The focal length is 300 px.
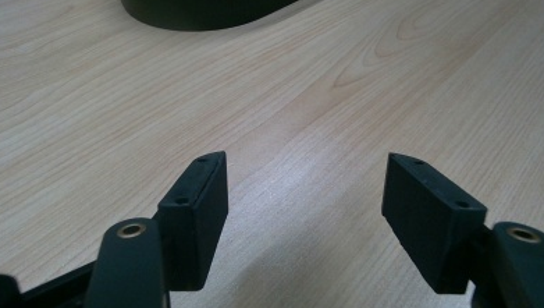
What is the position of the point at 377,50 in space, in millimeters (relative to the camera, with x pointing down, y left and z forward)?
(-73, -75, 212)

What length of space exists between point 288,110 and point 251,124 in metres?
0.024

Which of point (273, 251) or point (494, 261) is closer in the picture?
point (494, 261)

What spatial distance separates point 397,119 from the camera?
6.71 inches

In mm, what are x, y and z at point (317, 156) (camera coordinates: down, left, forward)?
(1, -24, 155)

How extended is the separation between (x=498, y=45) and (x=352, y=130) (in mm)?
145

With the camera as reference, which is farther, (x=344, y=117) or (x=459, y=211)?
(x=344, y=117)

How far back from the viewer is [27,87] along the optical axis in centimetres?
19.2

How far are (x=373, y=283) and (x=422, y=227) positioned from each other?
0.049 meters

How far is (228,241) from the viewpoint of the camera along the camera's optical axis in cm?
12.7

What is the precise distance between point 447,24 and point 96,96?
256 mm

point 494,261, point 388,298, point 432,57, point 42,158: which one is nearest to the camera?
point 494,261

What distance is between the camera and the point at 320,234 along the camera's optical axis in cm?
12.9

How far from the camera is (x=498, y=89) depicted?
0.606 ft

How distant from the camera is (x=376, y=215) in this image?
5.27 inches

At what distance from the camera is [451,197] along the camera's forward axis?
71 millimetres

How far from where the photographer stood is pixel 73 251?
12.6 cm

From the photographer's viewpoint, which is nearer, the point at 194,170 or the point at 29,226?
the point at 194,170

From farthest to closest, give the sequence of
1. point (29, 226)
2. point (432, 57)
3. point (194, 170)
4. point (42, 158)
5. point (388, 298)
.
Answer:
point (432, 57)
point (42, 158)
point (29, 226)
point (388, 298)
point (194, 170)

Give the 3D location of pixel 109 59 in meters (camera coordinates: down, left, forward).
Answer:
(-0.065, 0.112, 0.210)

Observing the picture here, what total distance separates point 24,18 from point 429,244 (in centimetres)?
32.1

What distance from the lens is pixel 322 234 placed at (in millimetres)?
129

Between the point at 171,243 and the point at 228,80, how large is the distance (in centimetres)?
14.2
